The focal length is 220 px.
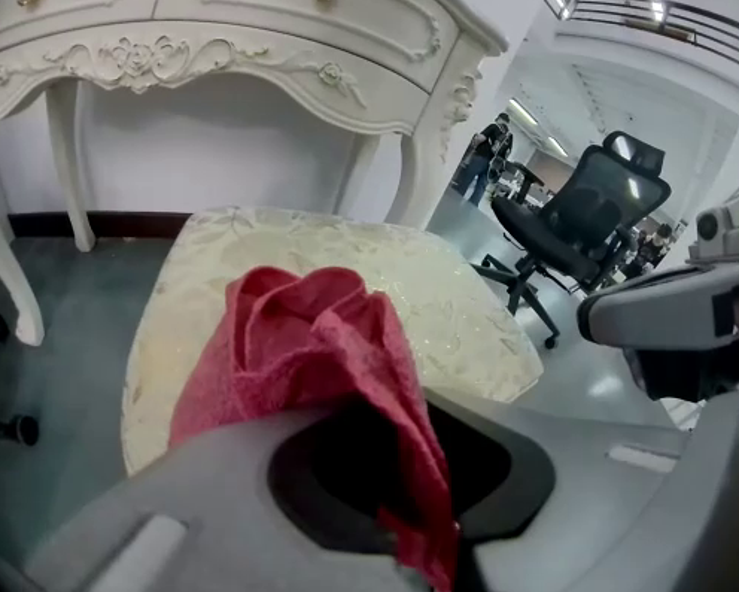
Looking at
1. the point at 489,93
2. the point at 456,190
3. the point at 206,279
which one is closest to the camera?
the point at 206,279

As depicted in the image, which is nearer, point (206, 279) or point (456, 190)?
point (206, 279)

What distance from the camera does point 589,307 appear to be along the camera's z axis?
8.1 cm

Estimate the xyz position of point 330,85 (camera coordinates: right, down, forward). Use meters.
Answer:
(-0.060, -0.264, 0.217)

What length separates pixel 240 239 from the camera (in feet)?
0.576

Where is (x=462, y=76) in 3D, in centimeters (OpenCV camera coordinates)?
(14.0, -35.7, 24.7)

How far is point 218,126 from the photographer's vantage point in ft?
1.660

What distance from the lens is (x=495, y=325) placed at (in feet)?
0.659

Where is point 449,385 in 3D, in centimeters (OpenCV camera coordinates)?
(5.3, 6.2, 14.2)

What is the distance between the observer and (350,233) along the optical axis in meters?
0.236

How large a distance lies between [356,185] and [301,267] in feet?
2.057

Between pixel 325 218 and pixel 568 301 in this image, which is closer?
pixel 325 218

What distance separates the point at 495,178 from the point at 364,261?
4123mm

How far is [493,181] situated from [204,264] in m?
4.222

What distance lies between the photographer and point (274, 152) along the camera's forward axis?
62.6 centimetres

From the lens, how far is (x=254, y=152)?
60.4 cm

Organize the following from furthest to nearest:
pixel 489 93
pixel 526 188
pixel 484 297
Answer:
pixel 526 188 → pixel 489 93 → pixel 484 297

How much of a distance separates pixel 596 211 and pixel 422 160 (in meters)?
1.135

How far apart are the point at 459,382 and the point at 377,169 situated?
0.829 meters

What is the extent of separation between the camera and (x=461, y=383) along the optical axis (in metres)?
0.146

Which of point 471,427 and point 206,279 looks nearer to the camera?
point 471,427

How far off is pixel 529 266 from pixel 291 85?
1.120 m

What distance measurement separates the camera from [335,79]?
21.1cm
